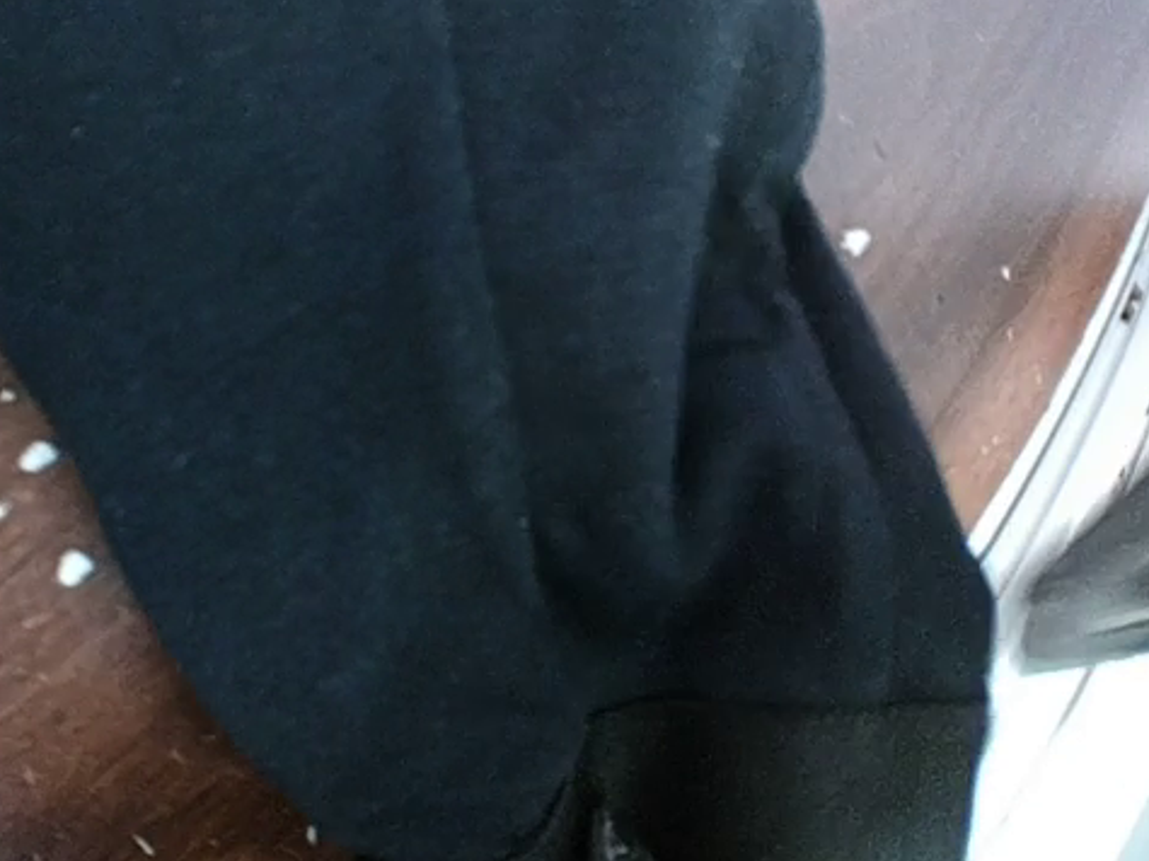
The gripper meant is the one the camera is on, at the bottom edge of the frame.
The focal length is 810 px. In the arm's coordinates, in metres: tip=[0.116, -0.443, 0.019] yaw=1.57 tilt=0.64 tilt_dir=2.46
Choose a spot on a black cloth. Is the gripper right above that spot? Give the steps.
Black cloth: at (356, 163)
Where the gripper would land: (497, 844)
Error right in the image ≈ -0.016 m
Error up in the image ≈ 0.085 m
Image right, in the arm's axes = (cos(yaw), sin(yaw)) = (cos(1.57), sin(1.57)) = (0.001, 1.000)
Image up, in the arm's axes = (-sin(yaw), cos(yaw)) = (-1.000, 0.001)
Move = error right × image right + error up × image up = -0.016 × (0.001, 1.000) + 0.085 × (-1.000, 0.001) = (-0.085, -0.016) m
New position = tip + move = (0.116, -0.443) + (-0.085, -0.016) = (0.031, -0.459) m
Distance to move = √((-0.085)² + (-0.016)²) = 0.086 m
Lined up (within 0.02 m)? 0.086 ≥ 0.02, so no
